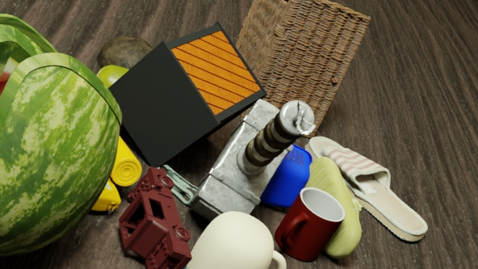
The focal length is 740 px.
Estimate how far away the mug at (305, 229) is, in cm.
107.2
